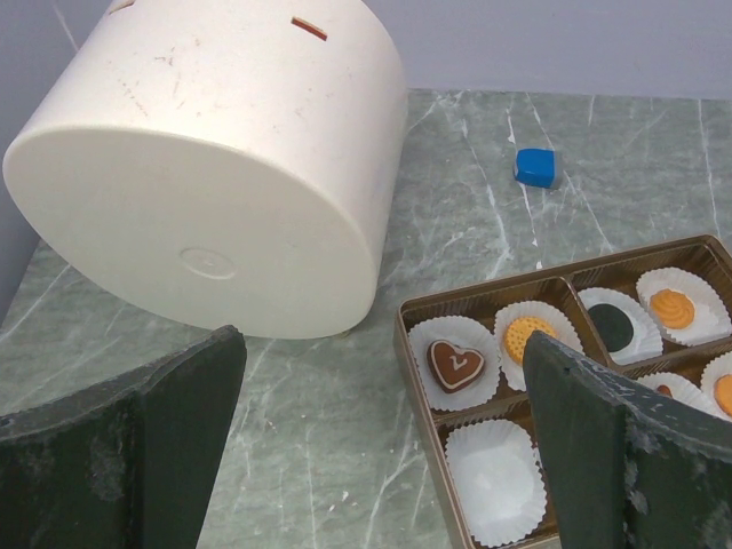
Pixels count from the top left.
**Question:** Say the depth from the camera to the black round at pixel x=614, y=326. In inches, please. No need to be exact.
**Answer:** Maybe 18 in.

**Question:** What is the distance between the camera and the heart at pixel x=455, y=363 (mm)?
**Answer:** 428 mm, roughly.

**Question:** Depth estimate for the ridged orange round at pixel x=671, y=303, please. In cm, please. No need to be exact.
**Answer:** That's 47 cm.

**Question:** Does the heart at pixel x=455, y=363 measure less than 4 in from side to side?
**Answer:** Yes.

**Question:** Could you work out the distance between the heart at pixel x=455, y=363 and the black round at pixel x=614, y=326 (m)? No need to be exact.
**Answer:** Roughly 0.16 m.

